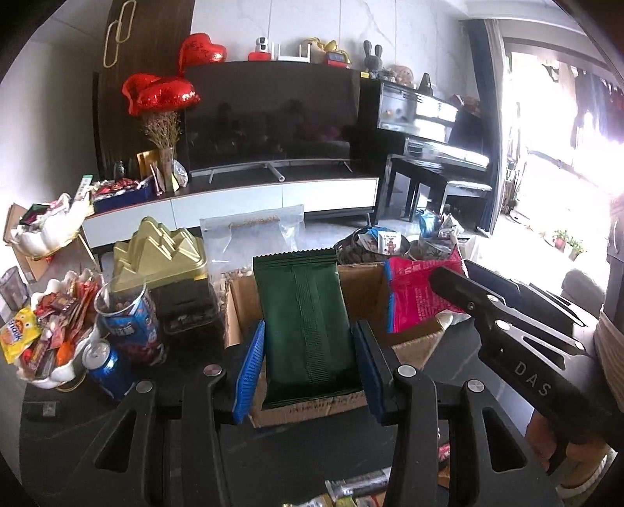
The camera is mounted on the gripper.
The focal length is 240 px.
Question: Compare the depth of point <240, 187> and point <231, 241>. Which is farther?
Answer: point <240, 187>

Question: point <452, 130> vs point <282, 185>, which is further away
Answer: point <452, 130>

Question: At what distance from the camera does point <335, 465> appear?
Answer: 228 millimetres

